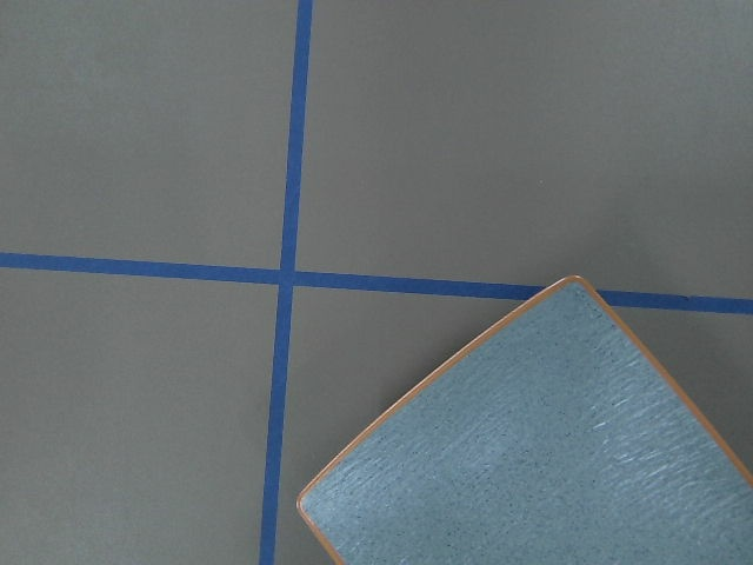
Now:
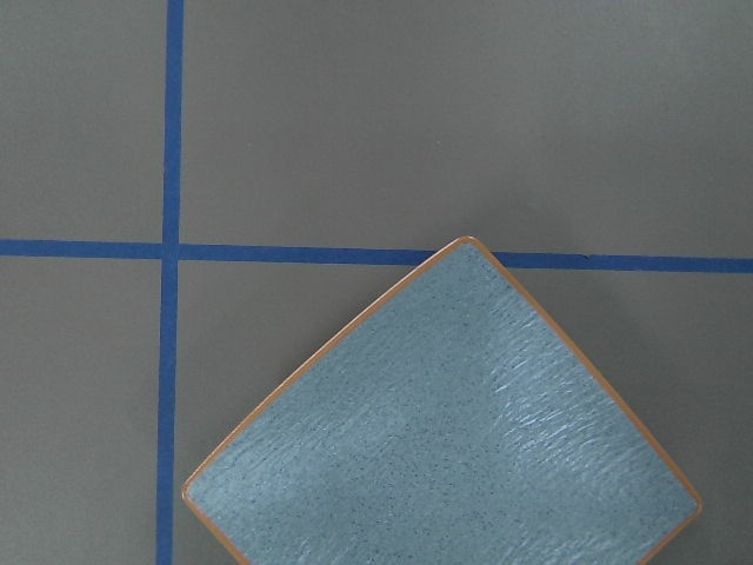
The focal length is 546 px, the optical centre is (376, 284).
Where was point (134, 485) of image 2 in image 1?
[243, 492]
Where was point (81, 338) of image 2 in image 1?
[204, 353]
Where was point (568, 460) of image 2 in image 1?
[667, 502]
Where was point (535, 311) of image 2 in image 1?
[639, 351]
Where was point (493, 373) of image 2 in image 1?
[592, 410]
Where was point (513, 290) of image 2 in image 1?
[618, 329]
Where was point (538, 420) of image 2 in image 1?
[636, 459]
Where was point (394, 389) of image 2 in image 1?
[494, 418]
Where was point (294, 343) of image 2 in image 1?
[395, 368]
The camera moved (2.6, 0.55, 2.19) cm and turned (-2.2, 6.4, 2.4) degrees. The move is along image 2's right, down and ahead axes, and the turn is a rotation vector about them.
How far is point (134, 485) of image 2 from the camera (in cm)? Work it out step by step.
Same point in image 1: (243, 492)
Lens distortion: small
With the camera's turn undone = (243, 492) rotated by (2.2, -6.4, -2.4) degrees = (187, 482)
Shift in x = 187 - 134 = 53 px
Pixels from centre = 187 - 376 = -189 px
Depth = (focal length * move right - pixels from centre * move ahead) / shift = (546 * 2.6 - (-189) * 2.19) / 53 = (1419.6 - (-413.91)) / 53 = 1833.51 / 53 = 34.6 cm
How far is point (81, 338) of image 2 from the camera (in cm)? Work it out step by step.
Same point in image 1: (204, 353)
Lens distortion: small
With the camera's turn undone = (204, 353) rotated by (2.2, -6.4, -2.4) degrees = (138, 343)
Shift in x = 138 - 81 = 57 px
Pixels from centre = 138 - 376 = -238 px
Depth = (focal length * move right - pixels from centre * move ahead) / shift = (546 * 2.6 - (-238) * 2.19) / 57 = (1419.6 - (-521.22)) / 57 = 1940.82 / 57 = 34.0 cm
